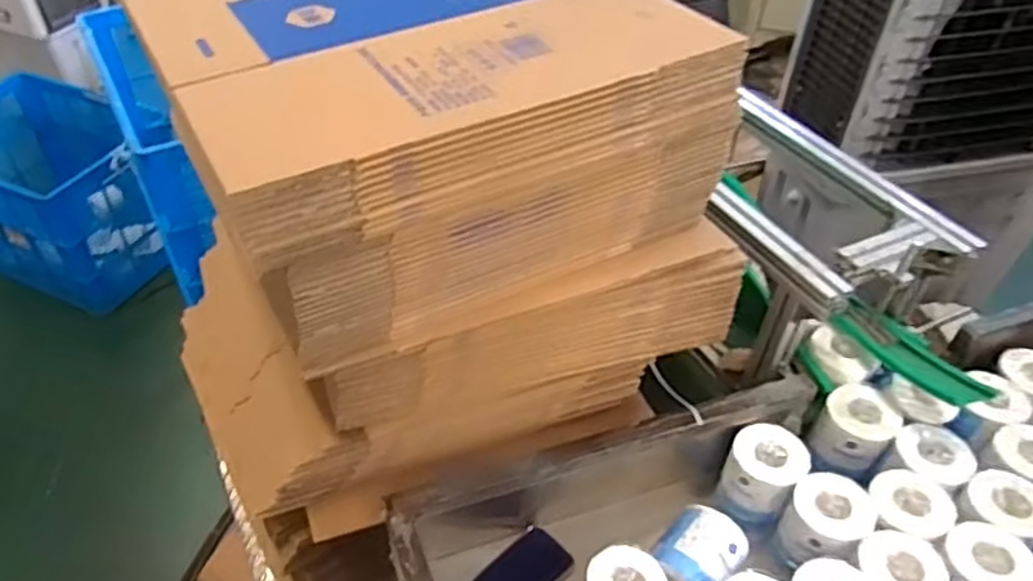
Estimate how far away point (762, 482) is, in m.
1.000
